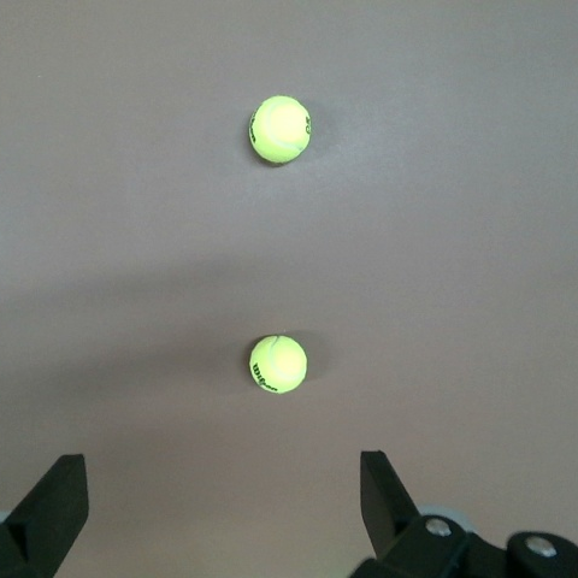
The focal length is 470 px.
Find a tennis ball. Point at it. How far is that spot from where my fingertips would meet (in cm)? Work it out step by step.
Where the fingertips would meet: pixel (223, 460), depth ≈ 16.4 cm
Tennis ball: pixel (279, 125), depth ≈ 48.1 cm
Forward = object depth − fingertip depth = 48.1 − 16.4 = 31.7 cm
Right of the fingertips ≈ 3.7 cm
Down from the fingertips ≈ -23.1 cm
Total distance = √(forward² + right² + down²) = √(31.7² + 3.7² + (-23.1)²) = 39.4 cm
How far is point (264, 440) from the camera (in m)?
0.614
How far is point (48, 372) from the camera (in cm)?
59.2
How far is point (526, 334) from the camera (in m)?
0.589
